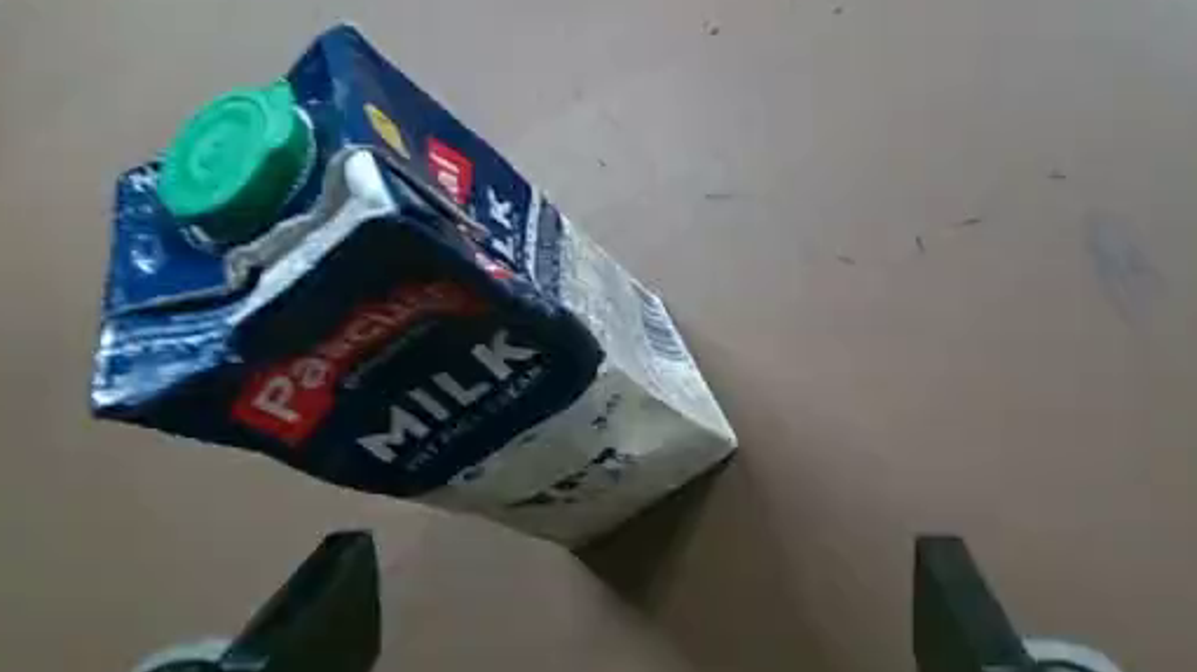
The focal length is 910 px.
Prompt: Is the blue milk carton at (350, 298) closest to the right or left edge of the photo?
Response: Left.

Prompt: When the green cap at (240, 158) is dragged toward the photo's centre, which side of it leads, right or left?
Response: Right.

